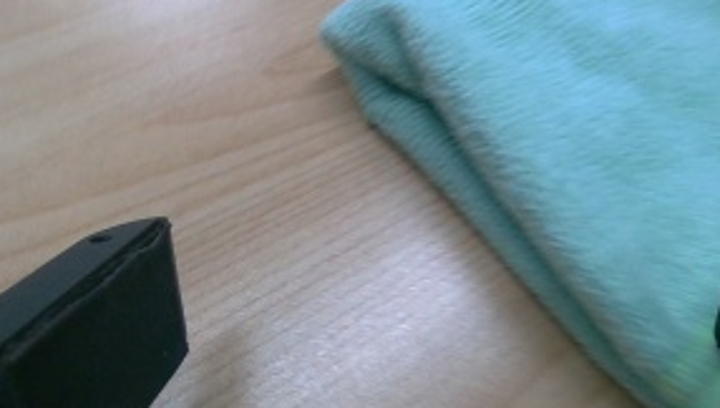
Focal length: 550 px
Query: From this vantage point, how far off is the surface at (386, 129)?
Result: 14.1 cm
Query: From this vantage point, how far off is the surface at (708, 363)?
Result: 9.9 cm
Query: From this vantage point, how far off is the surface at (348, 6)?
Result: 13.8 cm
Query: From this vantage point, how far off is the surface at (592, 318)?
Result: 10.9 cm
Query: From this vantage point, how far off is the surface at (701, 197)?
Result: 11.8 cm
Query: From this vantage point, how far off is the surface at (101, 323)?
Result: 7.0 cm
